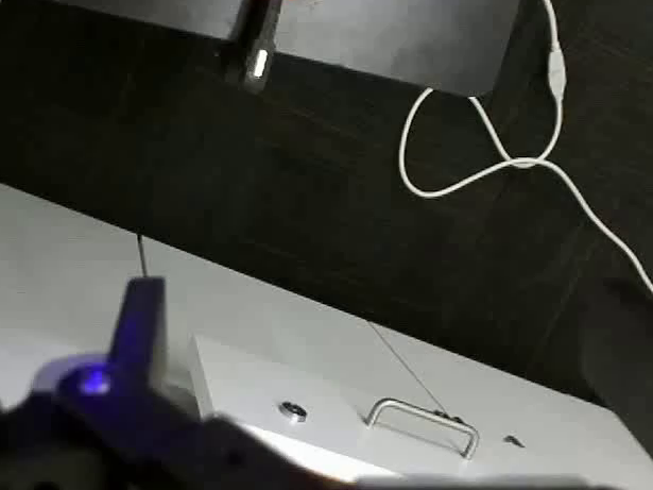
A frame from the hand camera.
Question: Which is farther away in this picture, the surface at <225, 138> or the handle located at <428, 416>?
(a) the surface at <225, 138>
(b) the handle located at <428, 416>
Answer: a

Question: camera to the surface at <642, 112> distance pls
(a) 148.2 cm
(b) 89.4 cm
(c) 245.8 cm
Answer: a

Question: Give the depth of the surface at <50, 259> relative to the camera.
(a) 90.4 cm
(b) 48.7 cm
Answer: a

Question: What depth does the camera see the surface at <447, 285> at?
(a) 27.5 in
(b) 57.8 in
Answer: b

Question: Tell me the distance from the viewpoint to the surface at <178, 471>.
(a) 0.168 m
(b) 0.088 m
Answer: b

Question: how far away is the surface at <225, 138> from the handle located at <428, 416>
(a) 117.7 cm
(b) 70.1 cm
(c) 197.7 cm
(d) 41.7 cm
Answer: b

